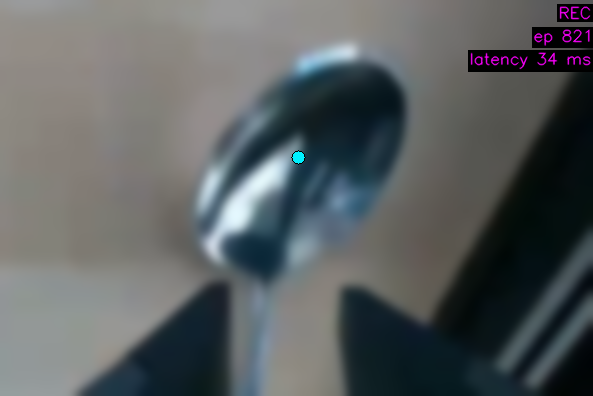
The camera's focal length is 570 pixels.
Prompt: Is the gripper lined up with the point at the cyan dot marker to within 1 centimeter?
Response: No

